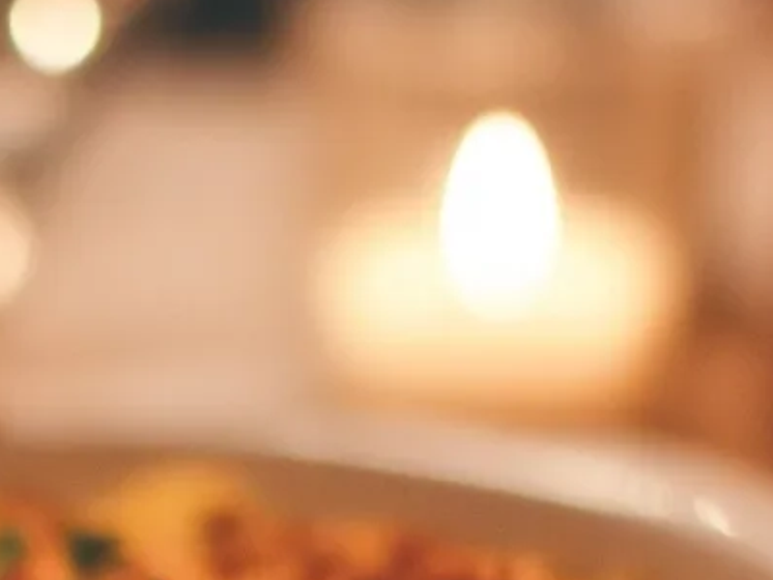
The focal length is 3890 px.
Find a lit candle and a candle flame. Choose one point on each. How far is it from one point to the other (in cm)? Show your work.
Lit candle: pixel (501, 289), depth ≈ 56.4 cm
Candle flame: pixel (497, 217), depth ≈ 56.4 cm
Offset in the image plane ≈ 1.0 cm
Depth offset = 56.4 - 56.4 = 0.0 cm
Distance = √(offset in the image plane² + depth offset²) = √(1.0² + 0.0²) = 1.0 cm
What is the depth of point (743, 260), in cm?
64.4
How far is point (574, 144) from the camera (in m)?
0.563
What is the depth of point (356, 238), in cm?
57.1
